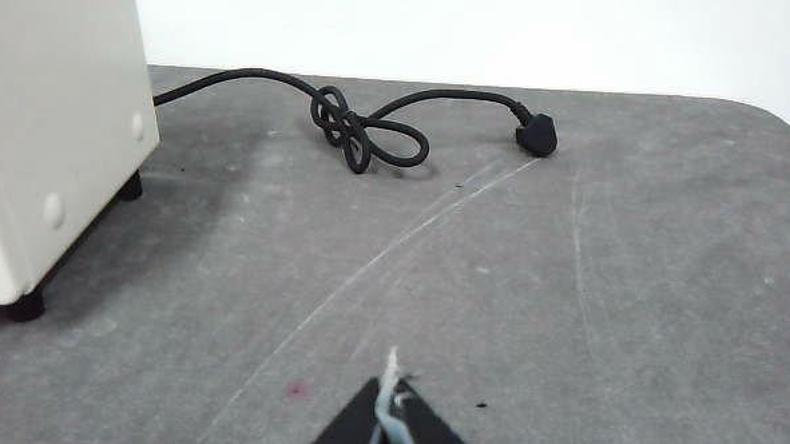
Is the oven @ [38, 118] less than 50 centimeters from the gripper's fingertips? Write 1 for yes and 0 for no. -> 1
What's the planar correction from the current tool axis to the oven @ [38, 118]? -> left: 16.5 centimeters and up: 3.9 centimeters
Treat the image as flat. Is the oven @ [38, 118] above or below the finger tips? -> above
